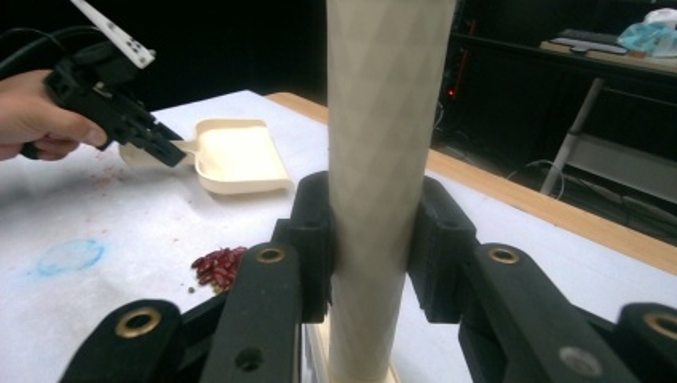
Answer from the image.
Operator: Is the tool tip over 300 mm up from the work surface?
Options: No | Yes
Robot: No
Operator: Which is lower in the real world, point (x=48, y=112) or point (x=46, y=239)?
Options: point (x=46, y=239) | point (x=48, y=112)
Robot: point (x=46, y=239)
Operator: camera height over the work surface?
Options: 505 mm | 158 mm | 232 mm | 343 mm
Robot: 232 mm
